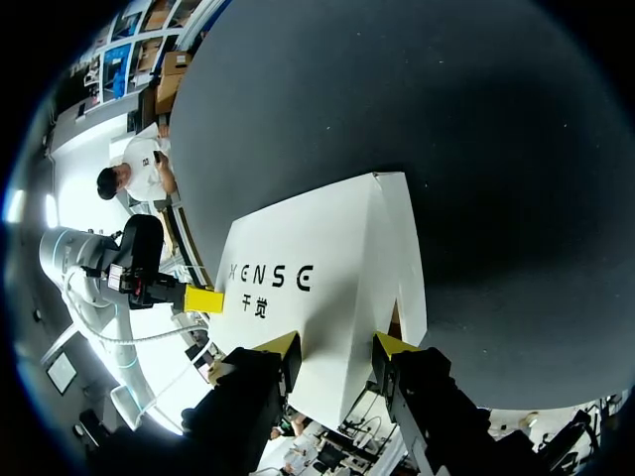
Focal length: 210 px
(1) Please report the distance between the lens and the lid at (317,258).
Solution: approximately 12.8 centimetres
(2) what is distance of point (279,224) to the camera
Solution: approximately 16.7 centimetres
(3) Looking at this photo, what's the depth of point (227,196)?
Solution: approximately 30.5 centimetres
(4) Depth ordering question: point (384,234) in front of point (302,146) relative to the camera? Yes or no?
Solution: yes
(5) depth of point (460,105)
Solution: approximately 8.6 centimetres
(6) What depth does the camera see point (459,159) at?
Solution: approximately 10.4 centimetres
(7) Quick check: how far is point (459,159) from the lid at (317,258)?
Solution: approximately 11.1 centimetres
(8) Distance from point (279,224) to point (265,81)?
Solution: approximately 17.0 centimetres
